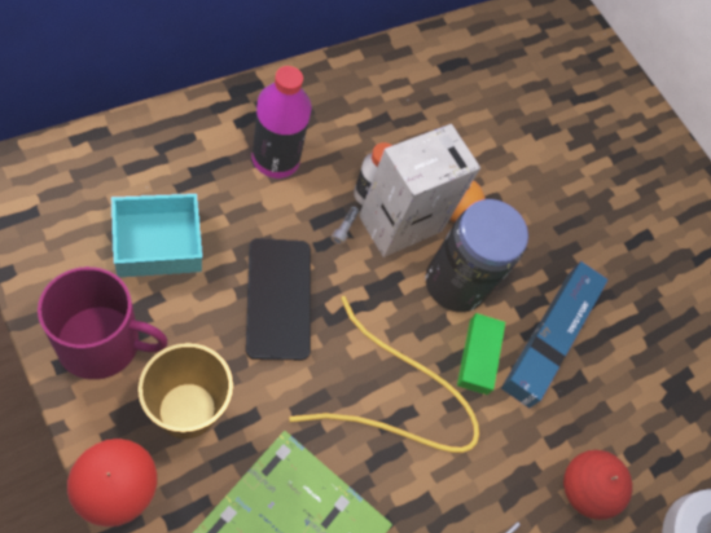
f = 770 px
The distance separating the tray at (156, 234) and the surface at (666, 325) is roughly 66.9 cm.
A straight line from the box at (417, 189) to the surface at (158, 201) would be 30.9 cm long.
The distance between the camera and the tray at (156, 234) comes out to 93.6 cm.
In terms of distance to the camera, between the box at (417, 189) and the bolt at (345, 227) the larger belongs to the bolt.
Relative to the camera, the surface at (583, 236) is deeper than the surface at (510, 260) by 21.1 cm.
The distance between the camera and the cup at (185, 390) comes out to 86.4 cm.
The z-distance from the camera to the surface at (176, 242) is 93.6 cm.
